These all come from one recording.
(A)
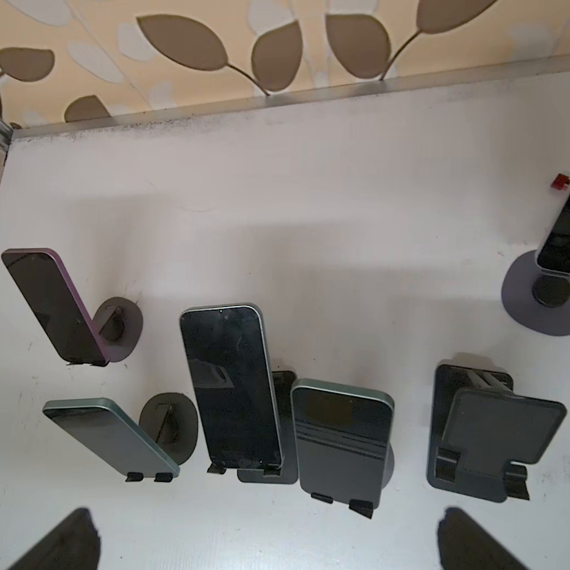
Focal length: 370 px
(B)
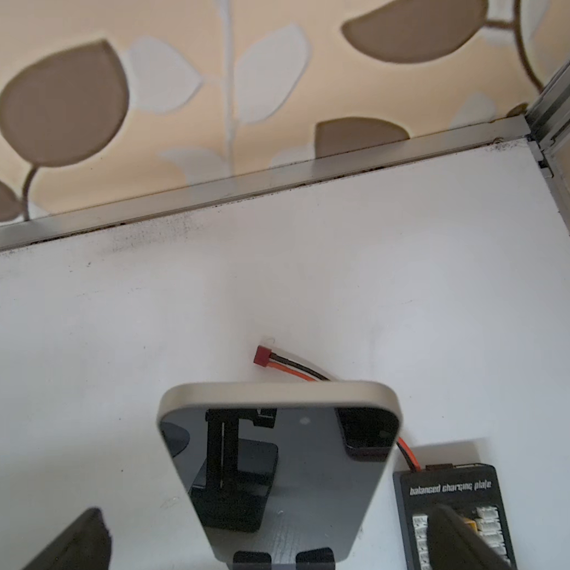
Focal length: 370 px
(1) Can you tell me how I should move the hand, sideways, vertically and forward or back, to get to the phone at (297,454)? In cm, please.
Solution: 1.1 cm right, 0.0 cm up, 2.3 cm forward
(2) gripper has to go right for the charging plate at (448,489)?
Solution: yes
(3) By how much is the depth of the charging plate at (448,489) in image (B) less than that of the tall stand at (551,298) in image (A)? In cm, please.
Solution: 11.6 cm
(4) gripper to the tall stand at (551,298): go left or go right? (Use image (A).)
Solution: right
